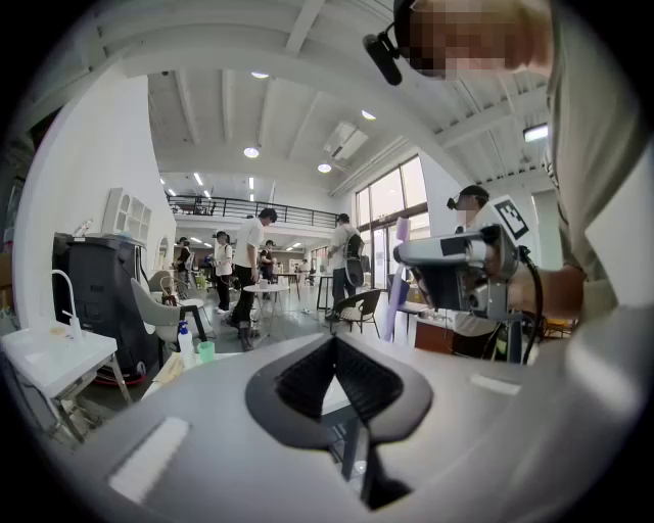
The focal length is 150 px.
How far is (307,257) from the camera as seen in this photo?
6991 millimetres

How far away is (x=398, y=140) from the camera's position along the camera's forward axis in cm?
350.7

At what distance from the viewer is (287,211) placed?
6.203 m

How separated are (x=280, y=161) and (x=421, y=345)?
724.2 centimetres

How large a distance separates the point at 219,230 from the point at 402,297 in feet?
19.013

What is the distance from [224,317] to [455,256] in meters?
2.991

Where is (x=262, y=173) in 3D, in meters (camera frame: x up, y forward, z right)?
(3.545, 5.406, -2.721)

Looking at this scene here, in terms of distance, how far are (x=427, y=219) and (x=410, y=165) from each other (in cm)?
184.6

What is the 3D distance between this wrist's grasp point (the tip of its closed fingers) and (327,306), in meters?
2.919

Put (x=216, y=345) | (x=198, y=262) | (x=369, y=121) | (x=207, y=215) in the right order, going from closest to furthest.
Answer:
(x=216, y=345), (x=369, y=121), (x=207, y=215), (x=198, y=262)

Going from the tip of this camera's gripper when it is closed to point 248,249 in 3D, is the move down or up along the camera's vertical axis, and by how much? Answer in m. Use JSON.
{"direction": "up", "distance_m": 0.185}

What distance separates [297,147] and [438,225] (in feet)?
18.065

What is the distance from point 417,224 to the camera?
13.449ft

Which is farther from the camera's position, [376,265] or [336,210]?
[336,210]

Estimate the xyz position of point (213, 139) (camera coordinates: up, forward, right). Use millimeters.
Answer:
(4666, 4102, -4465)

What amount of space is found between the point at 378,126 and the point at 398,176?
1.742 meters

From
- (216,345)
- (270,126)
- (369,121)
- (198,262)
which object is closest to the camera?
(216,345)

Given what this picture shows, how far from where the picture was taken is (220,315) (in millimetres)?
2298

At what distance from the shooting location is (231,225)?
4.849 meters

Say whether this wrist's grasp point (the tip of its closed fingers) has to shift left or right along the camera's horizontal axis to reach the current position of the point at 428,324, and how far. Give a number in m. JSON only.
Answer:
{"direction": "right", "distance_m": 0.776}

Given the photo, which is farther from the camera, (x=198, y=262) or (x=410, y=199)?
(x=198, y=262)

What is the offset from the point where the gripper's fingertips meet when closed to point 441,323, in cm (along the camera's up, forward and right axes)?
(-42.2, 86.2, 84.5)

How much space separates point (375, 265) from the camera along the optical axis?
5668 mm

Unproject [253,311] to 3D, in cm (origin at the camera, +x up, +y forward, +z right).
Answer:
(-90.9, 255.0, -137.4)

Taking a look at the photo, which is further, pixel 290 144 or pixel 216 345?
pixel 290 144

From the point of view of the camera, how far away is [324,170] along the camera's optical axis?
17.981 ft

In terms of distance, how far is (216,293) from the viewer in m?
3.912
